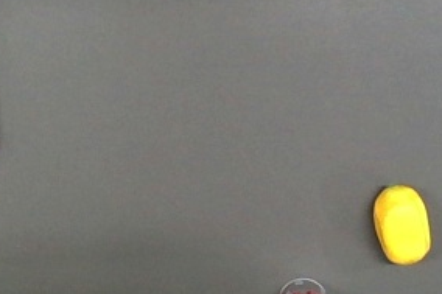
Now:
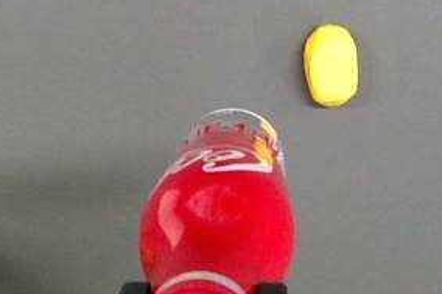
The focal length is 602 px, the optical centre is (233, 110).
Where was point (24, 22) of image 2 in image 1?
[99, 206]
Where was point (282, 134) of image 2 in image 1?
[359, 293]
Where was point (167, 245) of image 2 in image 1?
moved
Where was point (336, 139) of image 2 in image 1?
[414, 293]
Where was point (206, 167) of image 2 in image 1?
moved
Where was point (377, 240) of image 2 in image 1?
out of view
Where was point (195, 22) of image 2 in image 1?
[264, 192]
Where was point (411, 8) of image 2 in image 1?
out of view
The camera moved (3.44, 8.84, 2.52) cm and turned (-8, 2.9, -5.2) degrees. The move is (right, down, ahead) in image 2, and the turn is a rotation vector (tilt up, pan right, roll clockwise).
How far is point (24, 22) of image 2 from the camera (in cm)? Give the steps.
In image 1: (99, 206)
Lens distortion: small
Corrected for the turn = (99, 206) rotated by (8, -2.9, 5.2) degrees = (64, 108)
Parallax in y = 108 - 22 = 86 px
Pixels from centre = 108 - 110 = -2 px
Depth = (focal length · move down - pixels from centre · move ahead) / parallax = (602 · 8.84 - (-2) · 2.52) / 86 = (5321.68 - (-5.04)) / 86 = 5326.72 / 86 = 61.9 cm
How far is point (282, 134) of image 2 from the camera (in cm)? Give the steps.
In image 1: (359, 293)
Lens distortion: small
Corrected for the turn = (359, 293) rotated by (8, -2.9, 5.2) degrees = (311, 212)
Parallax in y = 212 - 134 = 78 px
Pixels from centre = 212 - 110 = 102 px
Depth = (focal length · move down - pixels from centre · move ahead) / parallax = (602 · 8.84 - 102 · 2.52) / 78 = (5321.68 - 257.04) / 78 = 5064.64 / 78 = 64.9 cm
